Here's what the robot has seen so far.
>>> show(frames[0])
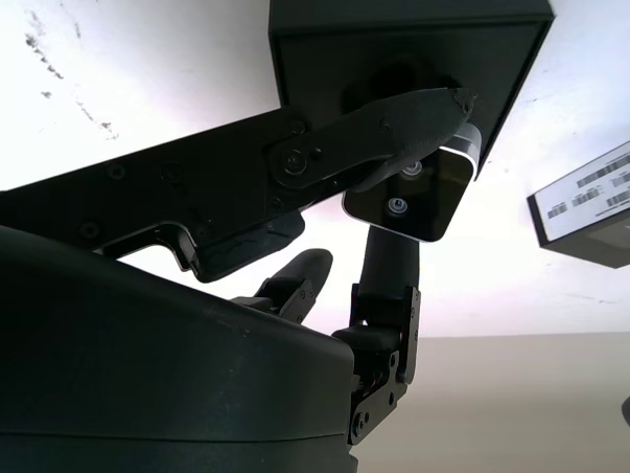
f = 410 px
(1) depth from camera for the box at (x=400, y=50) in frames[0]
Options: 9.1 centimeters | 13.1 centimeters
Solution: 13.1 centimeters
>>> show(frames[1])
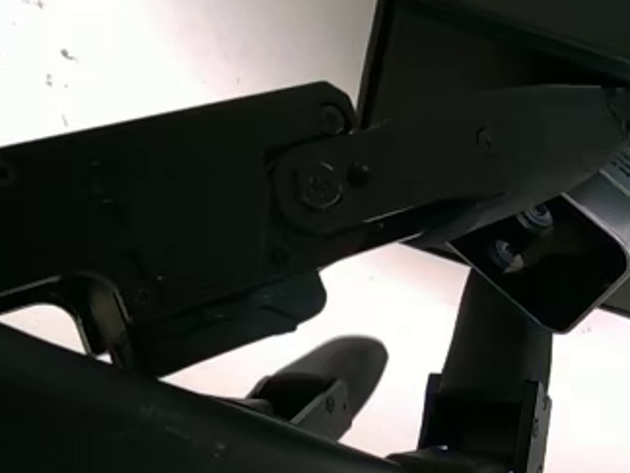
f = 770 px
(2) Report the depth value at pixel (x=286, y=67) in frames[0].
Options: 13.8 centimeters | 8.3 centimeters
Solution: 13.8 centimeters
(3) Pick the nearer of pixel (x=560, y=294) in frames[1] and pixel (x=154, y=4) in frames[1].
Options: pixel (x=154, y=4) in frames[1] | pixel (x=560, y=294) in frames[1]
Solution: pixel (x=560, y=294) in frames[1]
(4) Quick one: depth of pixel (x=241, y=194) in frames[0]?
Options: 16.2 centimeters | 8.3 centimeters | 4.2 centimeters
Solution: 8.3 centimeters
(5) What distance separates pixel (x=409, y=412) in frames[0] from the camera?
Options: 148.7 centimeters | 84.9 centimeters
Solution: 84.9 centimeters
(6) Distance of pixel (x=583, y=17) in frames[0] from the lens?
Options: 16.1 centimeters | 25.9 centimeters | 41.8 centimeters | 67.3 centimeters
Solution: 16.1 centimeters
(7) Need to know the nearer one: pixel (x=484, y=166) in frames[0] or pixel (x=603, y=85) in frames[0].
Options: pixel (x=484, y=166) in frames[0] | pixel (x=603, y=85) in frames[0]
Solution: pixel (x=603, y=85) in frames[0]
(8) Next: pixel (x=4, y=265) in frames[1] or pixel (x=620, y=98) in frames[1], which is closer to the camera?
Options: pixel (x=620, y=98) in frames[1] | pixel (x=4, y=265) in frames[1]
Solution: pixel (x=4, y=265) in frames[1]
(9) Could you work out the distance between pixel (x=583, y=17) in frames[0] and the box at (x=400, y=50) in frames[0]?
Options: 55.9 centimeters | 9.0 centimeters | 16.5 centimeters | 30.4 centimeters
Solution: 9.0 centimeters
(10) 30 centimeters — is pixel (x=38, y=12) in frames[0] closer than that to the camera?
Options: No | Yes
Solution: Yes
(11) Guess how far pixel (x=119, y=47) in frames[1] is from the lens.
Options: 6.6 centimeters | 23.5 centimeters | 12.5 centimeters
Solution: 23.5 centimeters
